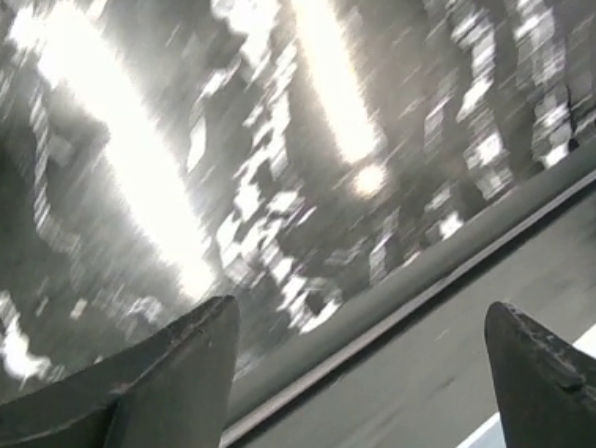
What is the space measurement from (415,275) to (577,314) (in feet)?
0.60

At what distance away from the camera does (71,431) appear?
0.07 m

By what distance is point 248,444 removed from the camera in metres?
0.35

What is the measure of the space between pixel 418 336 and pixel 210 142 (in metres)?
0.19

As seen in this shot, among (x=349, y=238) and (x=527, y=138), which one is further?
(x=527, y=138)

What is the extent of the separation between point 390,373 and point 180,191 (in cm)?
18.6

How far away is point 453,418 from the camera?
43.3 centimetres

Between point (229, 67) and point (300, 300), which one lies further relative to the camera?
point (300, 300)

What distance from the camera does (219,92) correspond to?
29.5 centimetres

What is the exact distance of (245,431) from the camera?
1.153 feet

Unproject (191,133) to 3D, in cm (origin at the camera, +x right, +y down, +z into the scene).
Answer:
(-4.9, -4.2, 29.4)

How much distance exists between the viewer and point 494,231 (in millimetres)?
413

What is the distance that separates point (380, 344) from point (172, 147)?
182 mm

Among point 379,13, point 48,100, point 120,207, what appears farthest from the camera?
point 379,13

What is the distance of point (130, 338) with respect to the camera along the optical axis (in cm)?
30.5

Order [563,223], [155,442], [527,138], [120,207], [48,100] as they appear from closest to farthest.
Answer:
[155,442] → [48,100] → [120,207] → [527,138] → [563,223]

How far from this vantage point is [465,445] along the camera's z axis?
1.470ft

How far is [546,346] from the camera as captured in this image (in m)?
0.11

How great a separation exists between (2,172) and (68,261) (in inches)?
1.82

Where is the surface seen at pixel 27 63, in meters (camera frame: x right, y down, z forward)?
(-0.106, -0.063, 0.255)

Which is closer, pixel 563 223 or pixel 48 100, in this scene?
pixel 48 100

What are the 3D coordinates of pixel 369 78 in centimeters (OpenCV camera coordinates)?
(3.9, -7.9, 33.2)

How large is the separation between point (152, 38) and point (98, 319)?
129 mm
